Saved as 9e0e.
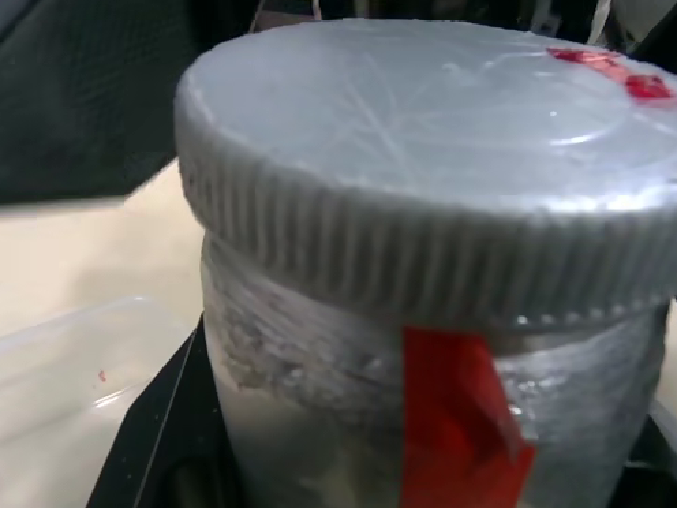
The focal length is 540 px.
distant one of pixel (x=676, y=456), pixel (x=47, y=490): pixel (x=47, y=490)
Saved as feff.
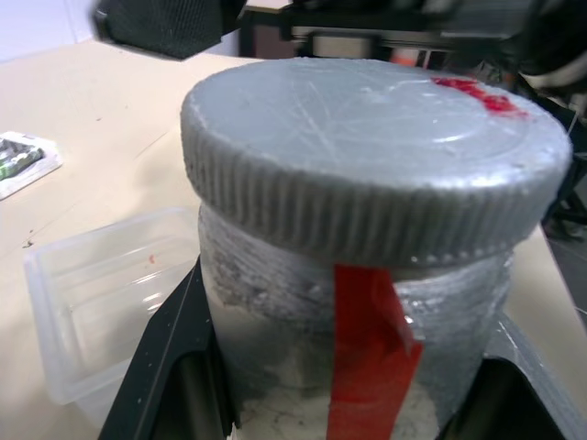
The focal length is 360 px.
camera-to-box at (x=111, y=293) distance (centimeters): 24
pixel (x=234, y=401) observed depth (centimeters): 7
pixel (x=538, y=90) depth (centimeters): 24
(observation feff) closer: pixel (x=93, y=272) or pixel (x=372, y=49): pixel (x=372, y=49)
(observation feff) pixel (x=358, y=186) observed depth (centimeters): 5
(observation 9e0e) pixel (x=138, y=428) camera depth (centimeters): 6
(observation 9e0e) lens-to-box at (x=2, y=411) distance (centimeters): 24
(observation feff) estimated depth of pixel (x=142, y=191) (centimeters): 34
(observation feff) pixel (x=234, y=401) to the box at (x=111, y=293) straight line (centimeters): 21
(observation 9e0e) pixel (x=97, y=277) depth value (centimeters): 32
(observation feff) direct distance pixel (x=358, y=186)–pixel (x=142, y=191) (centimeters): 33
